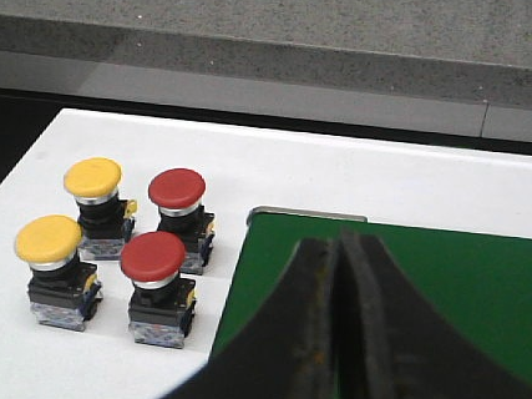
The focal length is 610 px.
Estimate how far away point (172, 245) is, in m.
0.375
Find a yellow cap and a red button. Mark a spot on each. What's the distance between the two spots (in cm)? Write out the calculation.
Yellow cap: at (50, 238), depth: about 37.5 cm
Red button: at (152, 257), depth: about 36.7 cm
Difference across the image: about 6.5 cm
Depth difference = 37.5 - 36.7 = 0.8 cm
Straight-line distance = sqrt(difference across the image^2 + depth difference^2) = sqrt(6.5^2 + 0.8^2) = 6.5 cm
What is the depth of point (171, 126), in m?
0.596
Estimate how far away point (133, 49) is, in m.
0.566
